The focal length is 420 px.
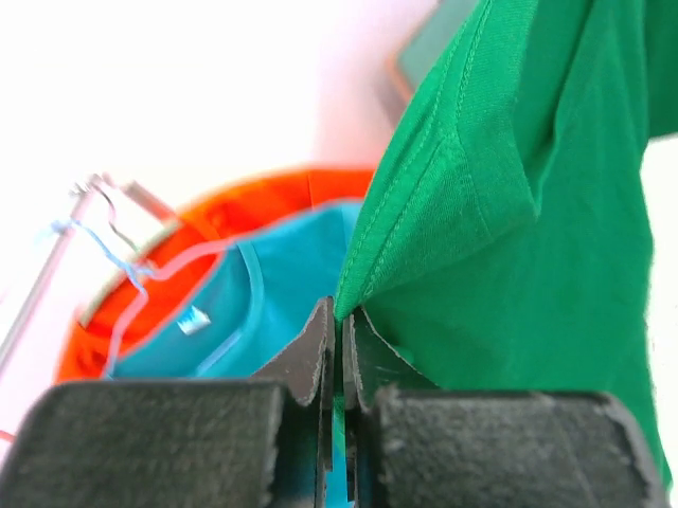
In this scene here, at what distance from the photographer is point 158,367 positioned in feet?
1.409

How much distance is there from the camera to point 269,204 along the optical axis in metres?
0.461

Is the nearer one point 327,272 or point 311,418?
point 311,418

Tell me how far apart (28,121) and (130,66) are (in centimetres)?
13.7

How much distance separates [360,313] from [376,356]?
0.033m

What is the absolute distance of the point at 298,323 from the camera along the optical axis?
0.487 m

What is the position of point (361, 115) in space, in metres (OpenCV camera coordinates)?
(0.032, -0.267, 0.791)

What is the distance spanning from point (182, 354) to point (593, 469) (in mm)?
462

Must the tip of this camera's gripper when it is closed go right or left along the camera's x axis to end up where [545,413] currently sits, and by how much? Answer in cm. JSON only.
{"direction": "right", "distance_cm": 1.7}

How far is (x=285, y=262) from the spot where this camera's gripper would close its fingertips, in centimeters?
31.4

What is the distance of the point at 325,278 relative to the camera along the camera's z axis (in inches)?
19.56

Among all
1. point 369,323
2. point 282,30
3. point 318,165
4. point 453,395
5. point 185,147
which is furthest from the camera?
point 318,165

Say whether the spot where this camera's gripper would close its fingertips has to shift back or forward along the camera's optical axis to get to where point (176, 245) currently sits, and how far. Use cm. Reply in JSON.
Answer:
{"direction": "forward", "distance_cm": 27.5}

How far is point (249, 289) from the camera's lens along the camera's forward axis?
1.491 ft

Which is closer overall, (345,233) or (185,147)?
(345,233)

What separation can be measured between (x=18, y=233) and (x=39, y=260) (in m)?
0.253

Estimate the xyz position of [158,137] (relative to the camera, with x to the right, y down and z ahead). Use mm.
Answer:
(-258, -165, 571)

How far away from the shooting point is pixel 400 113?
85.5 centimetres

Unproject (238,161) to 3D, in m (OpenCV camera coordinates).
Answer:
(-0.168, -0.149, 0.656)

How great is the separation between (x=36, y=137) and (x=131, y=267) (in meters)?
0.230

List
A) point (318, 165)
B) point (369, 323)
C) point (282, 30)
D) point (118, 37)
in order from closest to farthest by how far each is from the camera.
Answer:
point (369, 323) < point (118, 37) < point (282, 30) < point (318, 165)

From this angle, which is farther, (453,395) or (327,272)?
(327,272)

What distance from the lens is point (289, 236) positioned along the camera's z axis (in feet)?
1.472

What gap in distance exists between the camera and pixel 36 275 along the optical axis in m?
0.305

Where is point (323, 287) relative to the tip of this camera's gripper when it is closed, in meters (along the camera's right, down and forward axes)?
(-0.024, 0.019, 0.350)

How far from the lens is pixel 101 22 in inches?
19.49

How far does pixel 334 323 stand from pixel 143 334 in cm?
37.2
